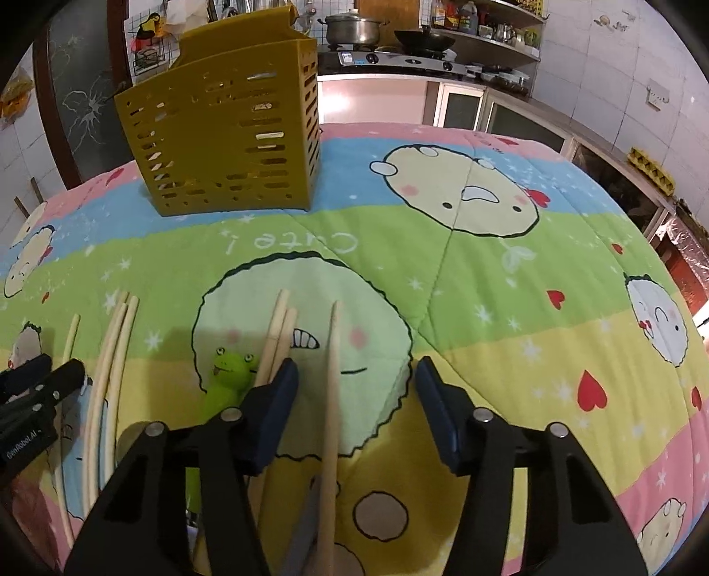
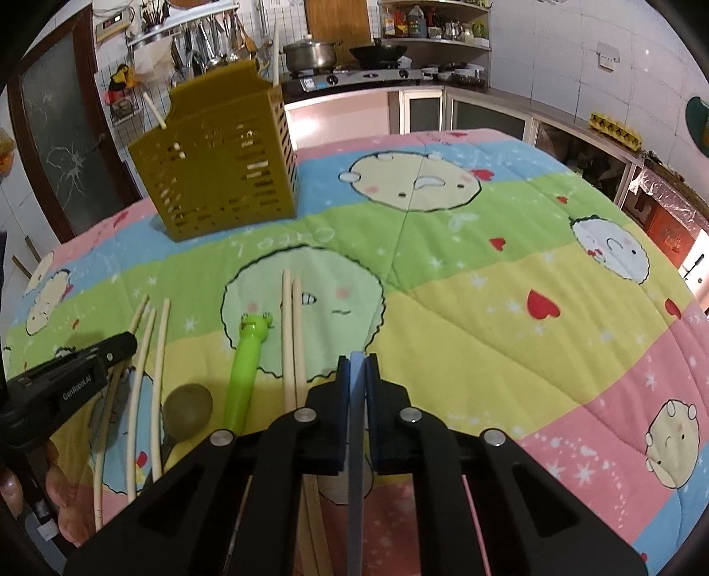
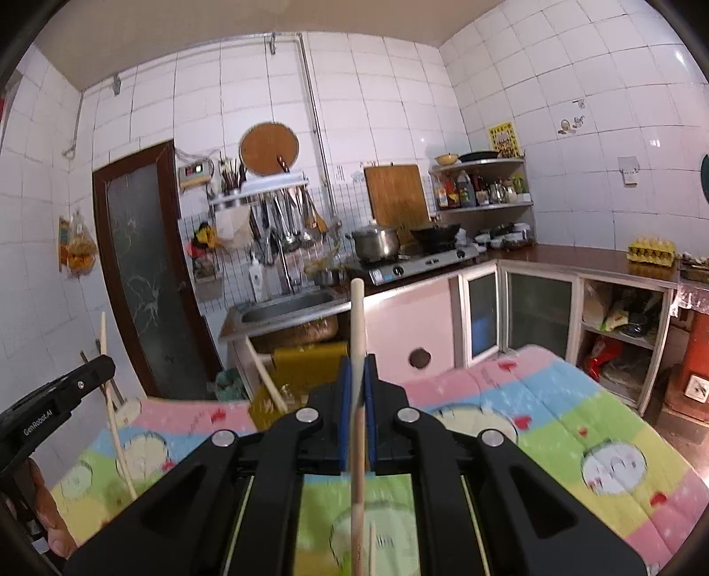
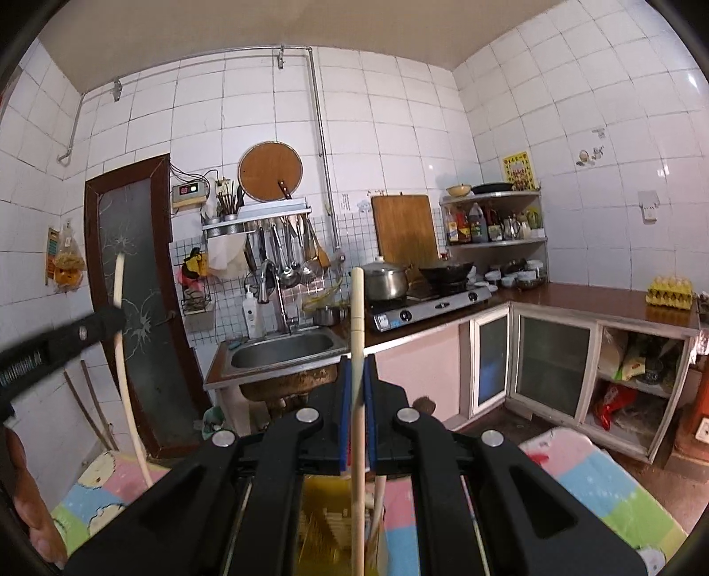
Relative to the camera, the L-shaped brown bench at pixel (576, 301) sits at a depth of 1075 millimetres.
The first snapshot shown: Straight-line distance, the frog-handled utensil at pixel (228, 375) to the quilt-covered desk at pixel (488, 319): 132 millimetres.
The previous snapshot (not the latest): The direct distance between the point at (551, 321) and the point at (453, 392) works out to 1174 millimetres.
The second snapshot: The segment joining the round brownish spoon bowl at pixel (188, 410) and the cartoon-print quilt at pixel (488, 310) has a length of 197 millimetres.
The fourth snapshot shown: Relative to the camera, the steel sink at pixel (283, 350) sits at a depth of 1158 millimetres.
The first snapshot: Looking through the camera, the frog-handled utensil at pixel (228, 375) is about 106 millimetres away.
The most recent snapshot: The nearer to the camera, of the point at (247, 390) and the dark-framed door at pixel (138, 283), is the point at (247, 390).
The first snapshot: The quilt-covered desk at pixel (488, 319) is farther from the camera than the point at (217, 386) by 30 millimetres.
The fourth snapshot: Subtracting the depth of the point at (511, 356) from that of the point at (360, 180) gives 215 millimetres.
